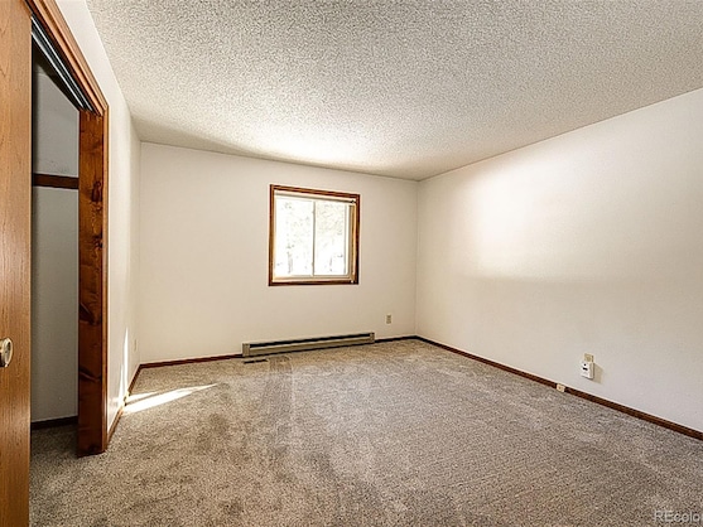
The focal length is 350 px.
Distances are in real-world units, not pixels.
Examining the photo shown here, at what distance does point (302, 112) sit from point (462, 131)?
1.40m

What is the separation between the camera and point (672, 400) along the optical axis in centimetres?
248

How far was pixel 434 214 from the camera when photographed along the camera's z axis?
4695mm

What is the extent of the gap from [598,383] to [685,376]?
0.57m

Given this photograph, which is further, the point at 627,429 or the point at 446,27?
the point at 627,429

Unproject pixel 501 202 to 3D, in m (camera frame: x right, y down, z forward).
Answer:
(1.54, -0.63, 3.75)

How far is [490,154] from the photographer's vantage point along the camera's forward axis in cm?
377

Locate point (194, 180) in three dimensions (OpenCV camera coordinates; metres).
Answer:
(-1.64, -0.86, 3.60)

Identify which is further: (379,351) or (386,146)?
(379,351)

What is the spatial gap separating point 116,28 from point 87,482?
7.38 feet

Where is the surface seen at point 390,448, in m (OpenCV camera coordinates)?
(0.22, 1.09, 2.09)

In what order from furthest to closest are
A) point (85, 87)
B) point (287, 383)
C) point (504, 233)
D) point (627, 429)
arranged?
point (504, 233) → point (287, 383) → point (627, 429) → point (85, 87)

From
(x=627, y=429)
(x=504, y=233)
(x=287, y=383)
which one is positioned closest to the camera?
(x=627, y=429)

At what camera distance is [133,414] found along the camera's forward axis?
2385mm

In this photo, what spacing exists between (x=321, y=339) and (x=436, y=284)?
1650mm

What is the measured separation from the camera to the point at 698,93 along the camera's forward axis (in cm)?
233

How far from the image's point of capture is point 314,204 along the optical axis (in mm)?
4375

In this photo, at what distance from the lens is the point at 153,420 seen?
2.31m

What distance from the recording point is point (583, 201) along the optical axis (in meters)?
2.98

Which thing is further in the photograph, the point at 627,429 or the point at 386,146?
the point at 386,146

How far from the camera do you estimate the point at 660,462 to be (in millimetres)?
2076

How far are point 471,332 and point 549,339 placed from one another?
942mm

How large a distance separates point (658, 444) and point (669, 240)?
1296mm
